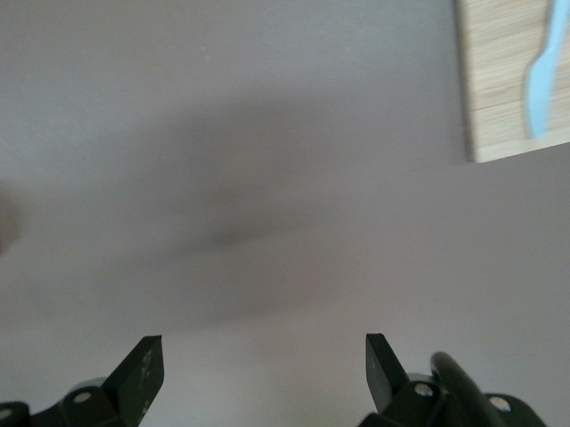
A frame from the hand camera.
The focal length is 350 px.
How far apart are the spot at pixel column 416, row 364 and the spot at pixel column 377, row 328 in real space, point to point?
8.8 cm
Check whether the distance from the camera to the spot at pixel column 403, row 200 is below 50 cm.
yes
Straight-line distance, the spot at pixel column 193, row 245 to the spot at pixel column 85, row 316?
20.2 cm
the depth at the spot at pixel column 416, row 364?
48.3 cm
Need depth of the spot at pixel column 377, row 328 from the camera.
46.0 cm
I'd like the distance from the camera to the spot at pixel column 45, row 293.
45.9 cm
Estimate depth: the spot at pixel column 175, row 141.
37.2 cm
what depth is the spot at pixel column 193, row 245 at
42.1 cm
